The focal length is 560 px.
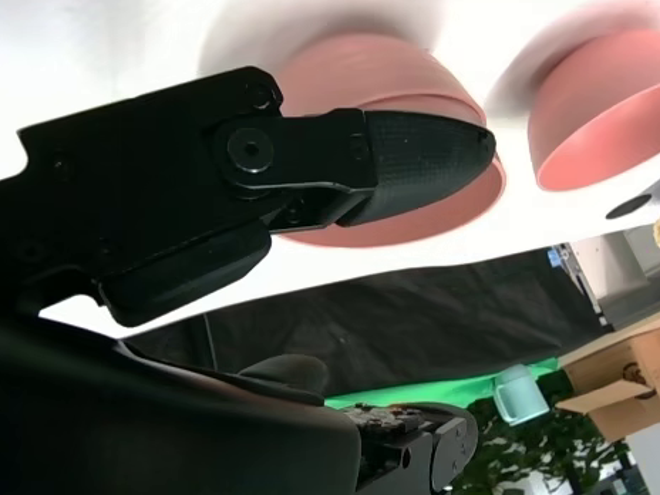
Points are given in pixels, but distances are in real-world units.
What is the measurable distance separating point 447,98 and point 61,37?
0.479 feet

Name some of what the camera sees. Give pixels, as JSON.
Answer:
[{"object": "single bowl", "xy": [615, 105]}]

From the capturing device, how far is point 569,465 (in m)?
3.584

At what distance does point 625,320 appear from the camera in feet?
5.698

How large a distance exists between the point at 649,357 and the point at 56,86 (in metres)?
1.916

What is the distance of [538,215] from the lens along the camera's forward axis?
0.595 meters

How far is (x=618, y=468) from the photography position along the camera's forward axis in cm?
353.0

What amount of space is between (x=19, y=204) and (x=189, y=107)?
0.027 meters

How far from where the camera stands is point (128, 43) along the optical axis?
22.7 centimetres

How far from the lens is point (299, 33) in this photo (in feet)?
0.818

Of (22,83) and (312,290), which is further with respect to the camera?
(312,290)

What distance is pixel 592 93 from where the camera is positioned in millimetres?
289

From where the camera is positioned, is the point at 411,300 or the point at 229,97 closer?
the point at 229,97

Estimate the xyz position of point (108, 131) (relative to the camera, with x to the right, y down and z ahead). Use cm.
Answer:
(-3.0, -1.6, 7.9)

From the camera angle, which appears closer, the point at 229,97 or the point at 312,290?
the point at 229,97

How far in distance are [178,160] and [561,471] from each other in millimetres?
4190

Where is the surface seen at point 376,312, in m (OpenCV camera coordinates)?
(0.077, 0.107, 0.923)

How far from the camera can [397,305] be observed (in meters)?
0.932
